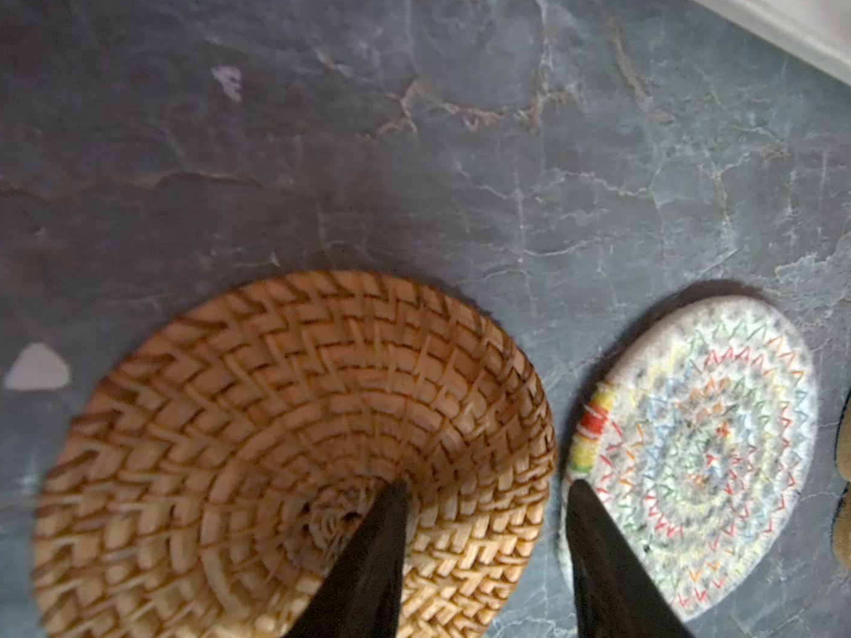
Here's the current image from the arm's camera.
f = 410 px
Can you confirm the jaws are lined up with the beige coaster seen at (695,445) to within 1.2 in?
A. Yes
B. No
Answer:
B
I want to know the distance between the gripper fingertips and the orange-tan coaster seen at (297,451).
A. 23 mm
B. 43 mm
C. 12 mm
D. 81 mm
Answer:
B
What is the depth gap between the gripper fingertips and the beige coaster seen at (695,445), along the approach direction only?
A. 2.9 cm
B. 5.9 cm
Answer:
A
